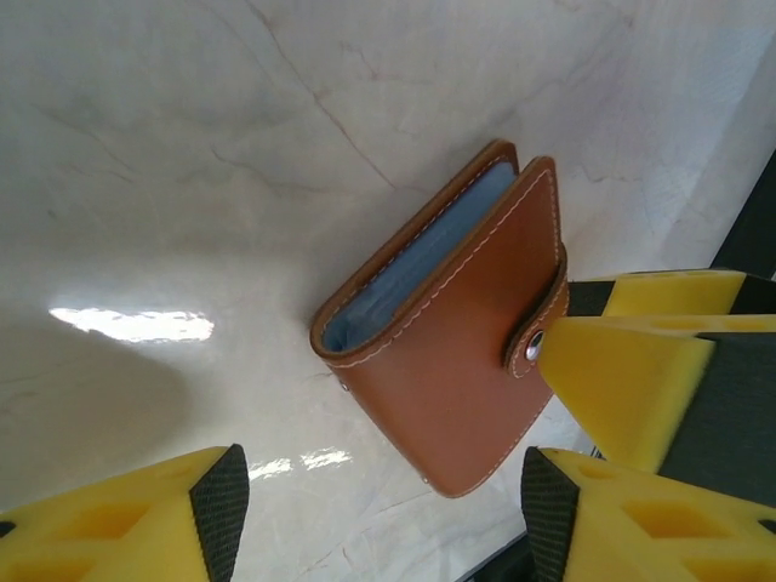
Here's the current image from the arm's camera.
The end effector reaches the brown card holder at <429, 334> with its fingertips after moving 1.1 cm right, 1.5 cm up and 2.8 cm forward.
